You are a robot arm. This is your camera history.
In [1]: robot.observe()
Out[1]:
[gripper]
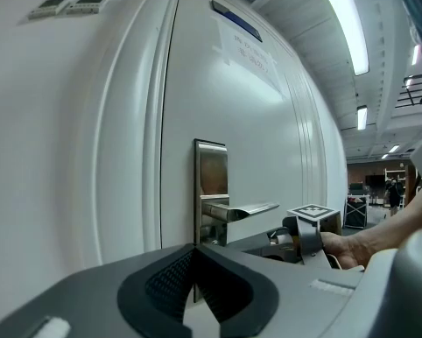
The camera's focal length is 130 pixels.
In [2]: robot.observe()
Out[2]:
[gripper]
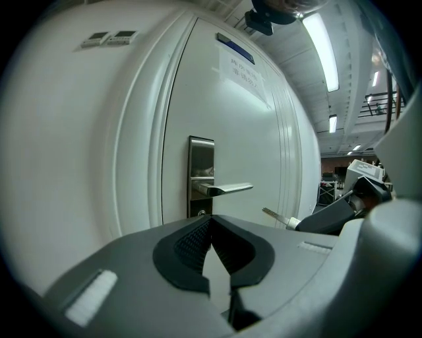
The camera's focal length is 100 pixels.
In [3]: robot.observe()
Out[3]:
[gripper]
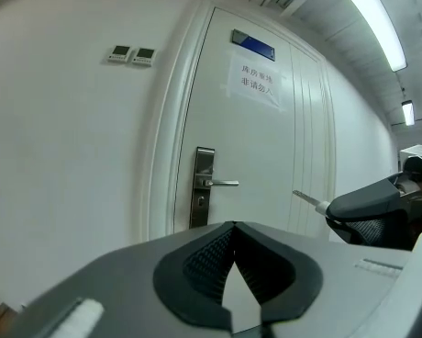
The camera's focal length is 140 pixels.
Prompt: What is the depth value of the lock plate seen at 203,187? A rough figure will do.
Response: 20 inches.

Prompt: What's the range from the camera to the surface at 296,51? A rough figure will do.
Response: 26 inches.

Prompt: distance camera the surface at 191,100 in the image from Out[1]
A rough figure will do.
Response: 9 inches.

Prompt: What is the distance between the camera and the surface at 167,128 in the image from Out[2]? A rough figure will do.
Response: 8 inches.

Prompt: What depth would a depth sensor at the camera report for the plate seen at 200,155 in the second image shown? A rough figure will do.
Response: 9 inches.

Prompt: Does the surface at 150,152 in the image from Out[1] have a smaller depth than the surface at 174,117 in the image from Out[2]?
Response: Yes.

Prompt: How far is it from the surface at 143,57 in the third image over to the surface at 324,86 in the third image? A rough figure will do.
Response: 47 inches.

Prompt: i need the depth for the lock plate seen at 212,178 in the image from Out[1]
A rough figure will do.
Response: 9 inches.

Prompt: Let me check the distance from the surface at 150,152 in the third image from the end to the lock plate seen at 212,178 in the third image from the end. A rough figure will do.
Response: 4 inches.

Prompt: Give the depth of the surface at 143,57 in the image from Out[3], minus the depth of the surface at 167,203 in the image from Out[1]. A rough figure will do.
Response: 10 inches.

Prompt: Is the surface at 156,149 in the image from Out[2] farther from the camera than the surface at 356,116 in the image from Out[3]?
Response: No.

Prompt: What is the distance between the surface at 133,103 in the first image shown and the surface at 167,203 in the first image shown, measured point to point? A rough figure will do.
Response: 6 inches.

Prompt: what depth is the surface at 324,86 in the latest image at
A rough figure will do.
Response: 29 inches.

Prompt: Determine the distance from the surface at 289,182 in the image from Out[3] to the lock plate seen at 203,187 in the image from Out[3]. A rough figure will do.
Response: 17 inches.

